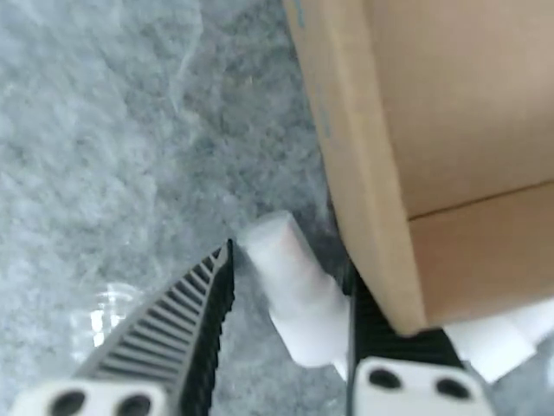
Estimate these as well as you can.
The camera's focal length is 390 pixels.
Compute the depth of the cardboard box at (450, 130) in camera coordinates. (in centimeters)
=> 12.6 cm
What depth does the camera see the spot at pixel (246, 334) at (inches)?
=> 5.2 in
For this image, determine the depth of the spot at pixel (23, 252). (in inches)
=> 5.1 in
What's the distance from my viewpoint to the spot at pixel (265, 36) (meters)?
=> 0.114 m
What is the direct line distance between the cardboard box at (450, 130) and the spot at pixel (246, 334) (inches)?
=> 3.7 in
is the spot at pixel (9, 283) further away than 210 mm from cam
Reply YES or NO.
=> NO
